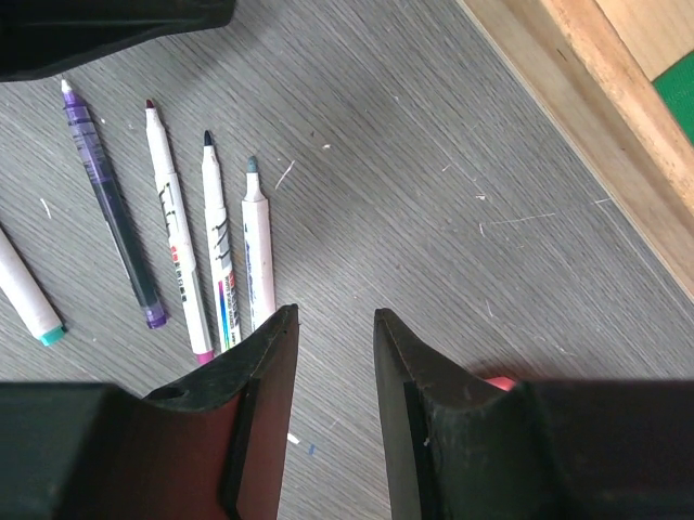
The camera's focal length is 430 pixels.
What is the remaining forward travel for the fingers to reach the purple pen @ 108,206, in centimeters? 6.4 cm
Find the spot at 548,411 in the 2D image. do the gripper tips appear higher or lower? higher
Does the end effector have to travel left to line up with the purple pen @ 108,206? yep
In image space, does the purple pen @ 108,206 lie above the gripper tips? yep
